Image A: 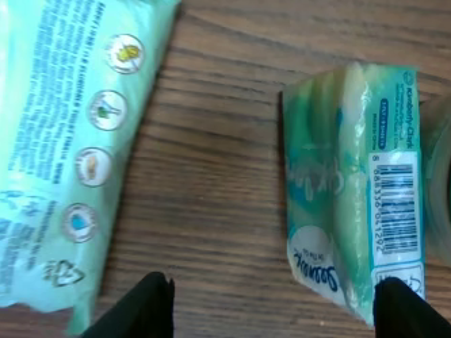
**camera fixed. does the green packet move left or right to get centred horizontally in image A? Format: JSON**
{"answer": "left"}

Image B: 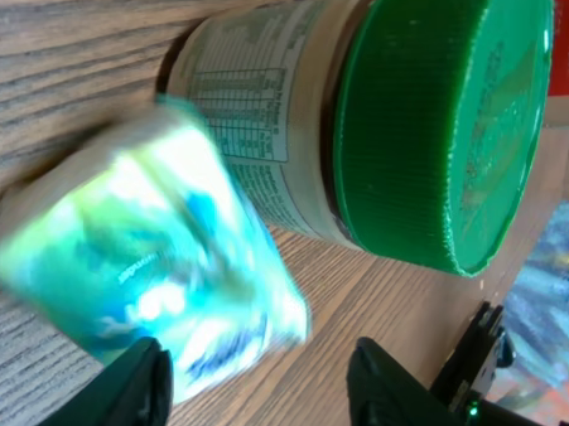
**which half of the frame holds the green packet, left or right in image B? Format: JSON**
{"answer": "left"}

